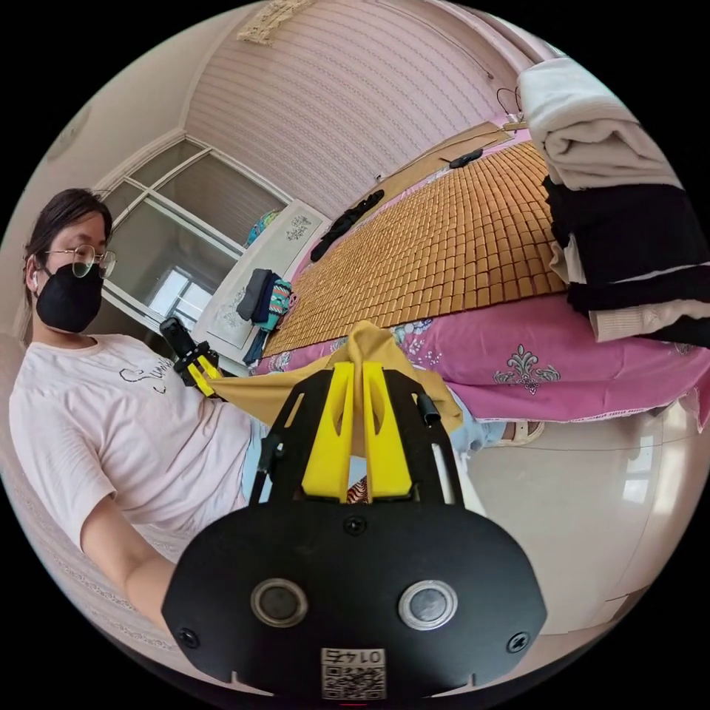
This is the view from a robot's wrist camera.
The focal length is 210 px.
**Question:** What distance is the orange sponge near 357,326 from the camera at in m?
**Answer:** no orange sponge visible

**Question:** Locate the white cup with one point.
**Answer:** not in the image

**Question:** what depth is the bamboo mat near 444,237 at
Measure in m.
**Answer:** 0.428

